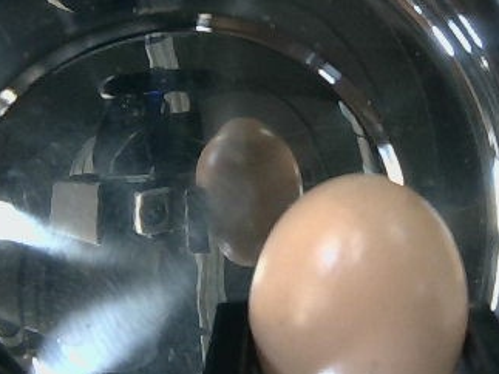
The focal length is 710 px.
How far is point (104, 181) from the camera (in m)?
0.190
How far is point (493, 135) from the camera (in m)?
0.192
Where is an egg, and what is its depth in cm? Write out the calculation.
Position in the image: (359, 286)
Edge pixels: (249, 313), (467, 313)
Size in the image = 467 - 249 = 218 px
True size ≈ 4.1 cm
Distance from the camera = focal length · true size / size in the image = 710 · 4.1 / 218 = 13.4 cm
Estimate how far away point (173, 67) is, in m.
0.192
